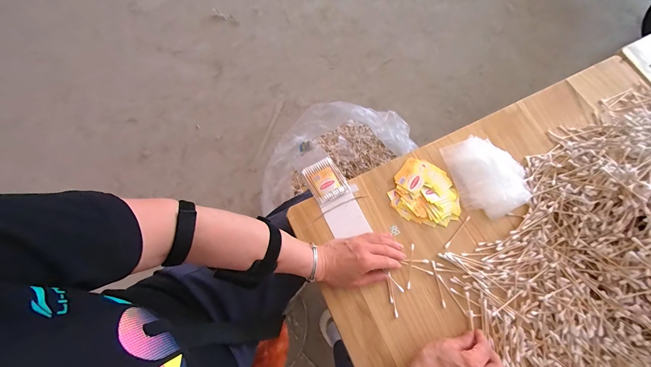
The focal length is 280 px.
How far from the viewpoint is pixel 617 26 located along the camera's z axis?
1429 mm

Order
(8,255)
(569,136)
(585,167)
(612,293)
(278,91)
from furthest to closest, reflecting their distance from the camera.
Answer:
(278,91) > (569,136) > (585,167) > (612,293) > (8,255)

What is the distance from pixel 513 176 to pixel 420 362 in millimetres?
341

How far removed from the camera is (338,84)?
4.144 ft

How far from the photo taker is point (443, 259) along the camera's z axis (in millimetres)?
454

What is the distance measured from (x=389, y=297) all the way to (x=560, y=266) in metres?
0.28

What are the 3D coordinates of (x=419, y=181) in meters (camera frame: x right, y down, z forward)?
(0.166, -0.003, 0.489)

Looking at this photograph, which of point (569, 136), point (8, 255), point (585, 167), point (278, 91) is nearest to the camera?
point (8, 255)

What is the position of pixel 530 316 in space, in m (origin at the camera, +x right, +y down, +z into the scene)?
(0.307, 0.200, 0.413)

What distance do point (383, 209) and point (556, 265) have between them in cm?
28.2

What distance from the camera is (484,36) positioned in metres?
1.29

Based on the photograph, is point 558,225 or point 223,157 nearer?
point 558,225

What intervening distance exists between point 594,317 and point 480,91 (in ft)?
3.43

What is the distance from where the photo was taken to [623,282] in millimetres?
398

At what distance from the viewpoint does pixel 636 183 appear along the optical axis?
0.41 meters

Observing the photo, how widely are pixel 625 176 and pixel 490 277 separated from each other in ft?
0.84

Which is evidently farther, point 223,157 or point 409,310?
point 223,157

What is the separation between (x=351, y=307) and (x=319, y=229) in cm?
13.4

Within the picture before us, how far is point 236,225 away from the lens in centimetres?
33.8

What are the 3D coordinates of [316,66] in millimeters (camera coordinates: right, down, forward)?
(-47, -590, 1393)

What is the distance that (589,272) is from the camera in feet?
1.40

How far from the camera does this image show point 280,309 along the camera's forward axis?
1.579ft
